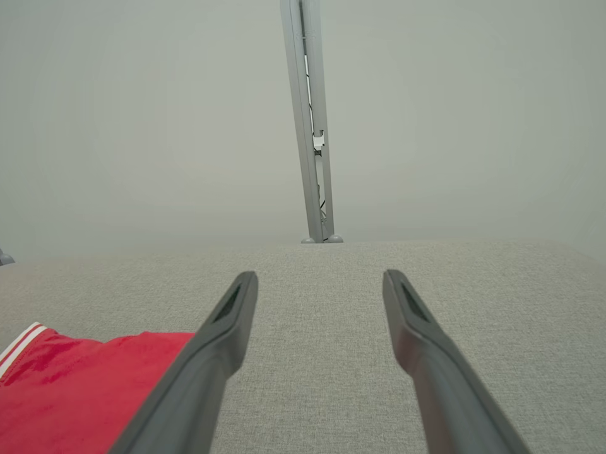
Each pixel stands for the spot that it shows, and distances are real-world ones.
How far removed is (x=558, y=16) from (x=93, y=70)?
94.7 centimetres

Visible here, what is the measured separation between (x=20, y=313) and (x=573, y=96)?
100.6 centimetres

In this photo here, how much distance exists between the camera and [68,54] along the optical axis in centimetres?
71.3

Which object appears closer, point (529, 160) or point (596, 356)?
point (596, 356)

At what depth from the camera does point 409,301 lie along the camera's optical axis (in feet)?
0.29

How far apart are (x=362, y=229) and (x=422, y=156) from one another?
22.5 cm

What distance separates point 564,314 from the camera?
0.967 feet

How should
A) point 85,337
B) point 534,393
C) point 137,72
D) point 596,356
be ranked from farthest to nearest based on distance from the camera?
point 137,72 > point 85,337 > point 596,356 > point 534,393

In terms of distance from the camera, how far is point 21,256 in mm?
971

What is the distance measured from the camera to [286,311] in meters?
0.34

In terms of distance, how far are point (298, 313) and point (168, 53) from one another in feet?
2.11

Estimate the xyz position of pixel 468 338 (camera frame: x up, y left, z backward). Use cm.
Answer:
(-10.4, -15.4, -27.5)

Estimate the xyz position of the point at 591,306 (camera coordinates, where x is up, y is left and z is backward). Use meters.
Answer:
(-0.082, -0.303, -0.302)

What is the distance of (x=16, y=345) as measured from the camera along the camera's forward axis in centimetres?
27.7

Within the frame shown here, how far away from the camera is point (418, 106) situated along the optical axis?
66.5cm

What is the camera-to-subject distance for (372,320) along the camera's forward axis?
12.15 inches

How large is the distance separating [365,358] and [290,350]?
0.07 metres

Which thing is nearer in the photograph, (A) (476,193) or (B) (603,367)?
(B) (603,367)

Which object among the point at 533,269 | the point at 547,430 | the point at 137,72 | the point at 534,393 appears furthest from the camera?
the point at 137,72

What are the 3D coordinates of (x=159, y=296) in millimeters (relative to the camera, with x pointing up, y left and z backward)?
(-88, 181, -394)

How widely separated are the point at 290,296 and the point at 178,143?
563mm

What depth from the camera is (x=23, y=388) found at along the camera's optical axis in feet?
0.79

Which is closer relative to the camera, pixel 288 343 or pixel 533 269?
pixel 288 343
